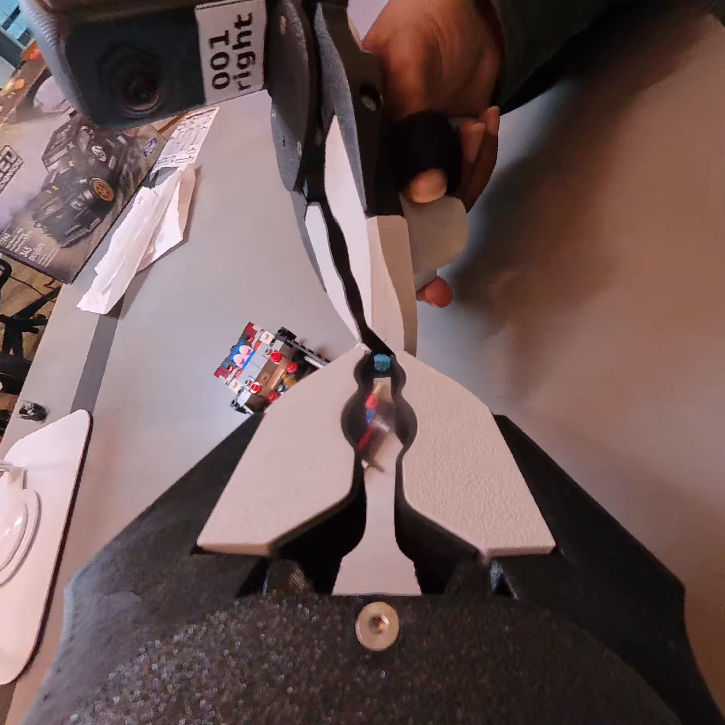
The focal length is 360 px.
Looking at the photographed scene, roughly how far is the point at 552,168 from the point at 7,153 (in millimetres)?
610

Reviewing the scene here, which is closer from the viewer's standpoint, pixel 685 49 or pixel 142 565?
pixel 142 565

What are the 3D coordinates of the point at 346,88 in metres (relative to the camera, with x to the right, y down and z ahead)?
(-0.004, -0.090, 0.123)

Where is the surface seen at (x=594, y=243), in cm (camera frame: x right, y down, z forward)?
(12.5, -6.2, 18.5)

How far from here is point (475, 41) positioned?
0.165 m

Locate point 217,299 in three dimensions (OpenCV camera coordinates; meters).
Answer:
(-0.134, -0.057, 0.350)

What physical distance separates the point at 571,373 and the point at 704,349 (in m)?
0.051

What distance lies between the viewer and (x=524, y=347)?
182 millimetres

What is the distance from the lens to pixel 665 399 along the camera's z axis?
142mm

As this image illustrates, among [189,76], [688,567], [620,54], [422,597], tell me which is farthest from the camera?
[620,54]

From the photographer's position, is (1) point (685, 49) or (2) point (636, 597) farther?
(1) point (685, 49)

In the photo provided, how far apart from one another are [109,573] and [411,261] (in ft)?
0.397

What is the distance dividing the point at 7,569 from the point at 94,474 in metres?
0.110

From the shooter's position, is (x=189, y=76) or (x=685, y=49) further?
(x=685, y=49)

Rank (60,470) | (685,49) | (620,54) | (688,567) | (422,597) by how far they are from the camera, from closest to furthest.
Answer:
(422,597) < (688,567) < (685,49) < (620,54) < (60,470)

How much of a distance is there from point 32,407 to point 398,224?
19.56 inches

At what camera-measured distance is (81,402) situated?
404mm

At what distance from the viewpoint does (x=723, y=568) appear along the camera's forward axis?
114 millimetres

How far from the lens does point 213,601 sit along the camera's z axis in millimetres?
54

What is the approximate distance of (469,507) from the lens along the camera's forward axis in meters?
0.067

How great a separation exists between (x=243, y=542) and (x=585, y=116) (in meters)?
0.292

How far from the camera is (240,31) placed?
0.155m

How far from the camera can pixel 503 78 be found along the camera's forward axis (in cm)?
18.7
